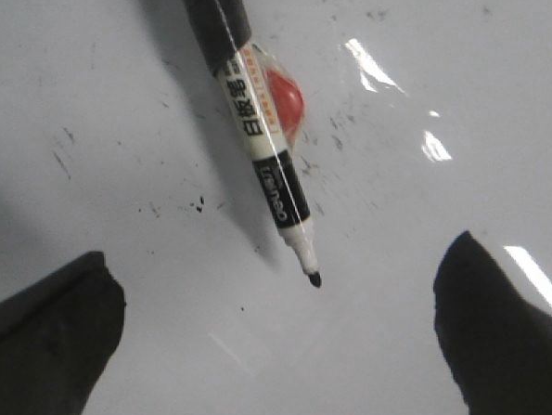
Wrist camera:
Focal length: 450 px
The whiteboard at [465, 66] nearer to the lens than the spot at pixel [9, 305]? no
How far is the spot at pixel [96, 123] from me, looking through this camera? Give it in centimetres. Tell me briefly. The camera sees the spot at pixel [96, 123] at a depth of 19.3 cm.
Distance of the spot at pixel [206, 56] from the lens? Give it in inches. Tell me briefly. The depth of the spot at pixel [206, 56] is 6.3 in.
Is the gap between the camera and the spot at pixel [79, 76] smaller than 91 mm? no
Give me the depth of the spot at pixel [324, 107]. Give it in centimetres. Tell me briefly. Seen from the camera, the spot at pixel [324, 107] lies at a depth of 18.5 cm.
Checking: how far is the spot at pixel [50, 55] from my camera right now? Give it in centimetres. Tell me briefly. The z-distance from the camera to the spot at pixel [50, 55] is 18.4 cm.
